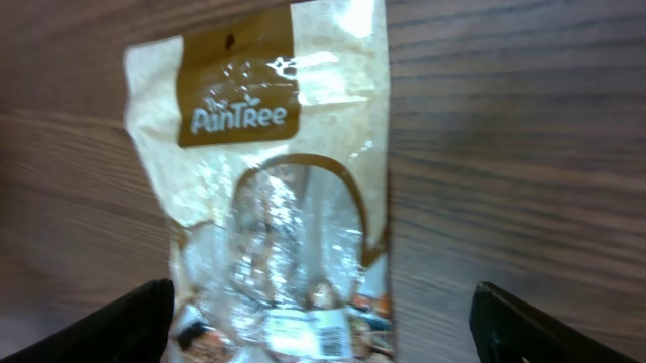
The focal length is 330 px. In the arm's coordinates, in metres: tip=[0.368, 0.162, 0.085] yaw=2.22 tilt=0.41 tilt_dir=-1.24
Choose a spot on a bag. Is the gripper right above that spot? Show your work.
Bag: pixel (256, 112)
Spot straight below the gripper: (386, 199)
Gap right in the image ≈ -0.067 m
Gap up in the image ≈ 0.044 m
Image right, in the arm's axes = (cos(yaw), sin(yaw)) = (cos(2.22), sin(2.22)) = (-0.605, 0.797)
Image up, in the arm's axes = (-sin(yaw), cos(yaw)) = (-0.797, -0.605)
Move = gap right × image right + gap up × image up = -0.067 × (-0.605, 0.797) + 0.044 × (-0.797, -0.605) = (0.005, -0.080) m
Target = tip + move = (0.368, 0.162) + (0.005, -0.080) = (0.373, 0.082) m
Distance to move = √(0.005² + (-0.080)²) = 0.080 m
Lined up (within 0.02 m)? 0.080 ≥ 0.02, so no
